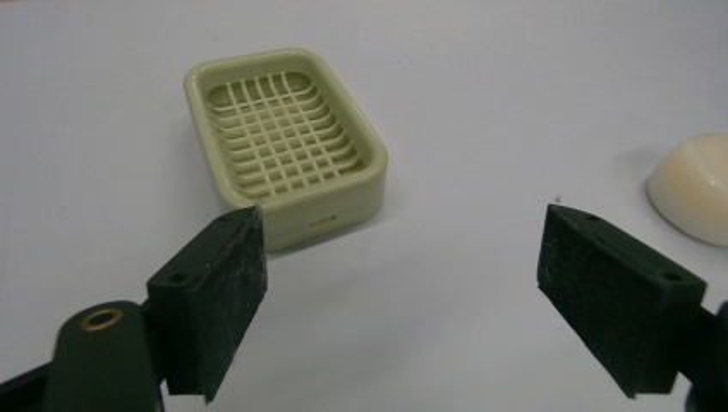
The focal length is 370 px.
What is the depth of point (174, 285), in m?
0.06
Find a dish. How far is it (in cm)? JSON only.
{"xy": [287, 141], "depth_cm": 21.1}
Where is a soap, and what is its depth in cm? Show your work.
Pixel: (691, 193)
Edges: (686, 139), (686, 234)
Apparent span = 234 - 139 = 95 px
True span ~ 5.5 cm
Distance from the camera = focal length * true span / apparent span = 370 * 5.5 / 95 = 21.4 cm
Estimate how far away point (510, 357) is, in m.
0.16
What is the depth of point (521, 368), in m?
0.16
